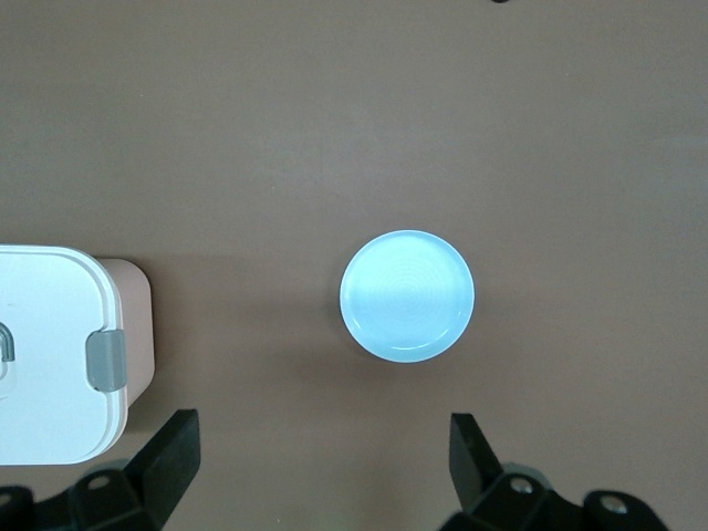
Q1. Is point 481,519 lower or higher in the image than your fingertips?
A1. In the image, point 481,519 appears lower than the fingertips.

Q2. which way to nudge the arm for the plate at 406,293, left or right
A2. For the plate at 406,293, it's right.

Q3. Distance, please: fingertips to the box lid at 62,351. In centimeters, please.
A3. I'd put it at 42 centimeters.

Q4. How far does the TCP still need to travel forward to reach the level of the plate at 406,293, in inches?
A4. Looks like 17 inches.

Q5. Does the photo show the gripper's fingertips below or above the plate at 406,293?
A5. In the photo, the gripper's fingertips are below the plate at 406,293.

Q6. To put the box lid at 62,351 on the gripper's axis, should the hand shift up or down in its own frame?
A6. It's down.

